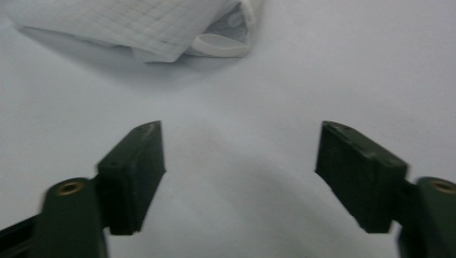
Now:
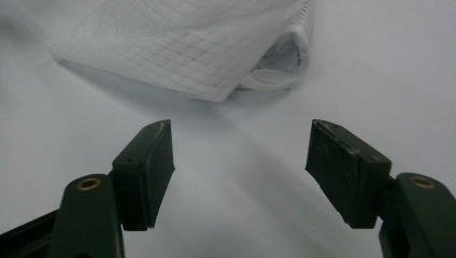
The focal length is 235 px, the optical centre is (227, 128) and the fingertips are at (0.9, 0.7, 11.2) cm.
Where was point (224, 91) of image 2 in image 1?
[175, 49]
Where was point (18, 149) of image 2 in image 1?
out of view
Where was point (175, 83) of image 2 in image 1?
[129, 38]
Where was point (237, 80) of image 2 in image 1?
[186, 39]
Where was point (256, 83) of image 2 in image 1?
[206, 46]
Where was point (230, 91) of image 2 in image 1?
[181, 51]
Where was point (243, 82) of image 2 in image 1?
[193, 44]
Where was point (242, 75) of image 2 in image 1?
[191, 35]
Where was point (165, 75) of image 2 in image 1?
[118, 31]
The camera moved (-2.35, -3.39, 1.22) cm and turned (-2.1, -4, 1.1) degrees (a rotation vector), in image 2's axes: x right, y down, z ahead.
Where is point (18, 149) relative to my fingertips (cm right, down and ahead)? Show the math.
Match in image 1: out of view, so can't triangulate
Depth ≈ 17.1 cm
Right of the camera ≈ -15.4 cm
Down from the camera ≈ 1.6 cm
From the fingertips = (right, down, depth) - fingertips = (-15.4, 1.6, 17.1) - (0.9, 0.7, 11.2) = (-16.3, 0.9, 5.9) cm
If I closed now, would that point be between the fingertips? no
